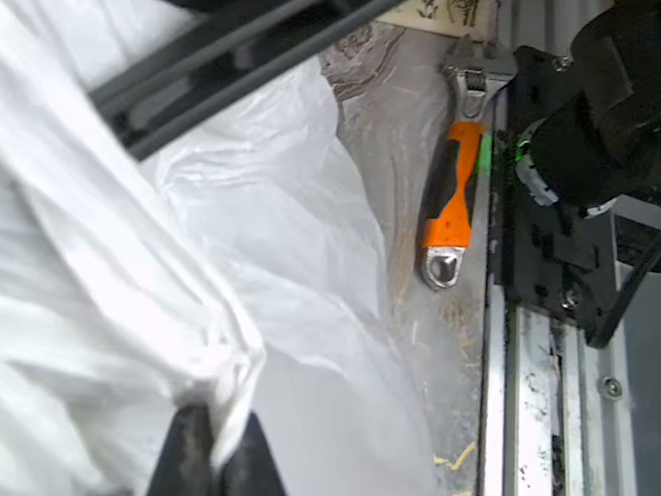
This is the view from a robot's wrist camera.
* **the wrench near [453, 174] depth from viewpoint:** 0.417 m
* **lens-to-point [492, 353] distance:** 0.399 m
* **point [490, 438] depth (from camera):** 0.382 m
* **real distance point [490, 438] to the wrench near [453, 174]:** 0.149 m
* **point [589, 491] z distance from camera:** 0.390 m
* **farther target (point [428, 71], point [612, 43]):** Point [428, 71]
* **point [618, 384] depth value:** 0.412 m
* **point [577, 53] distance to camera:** 0.357 m
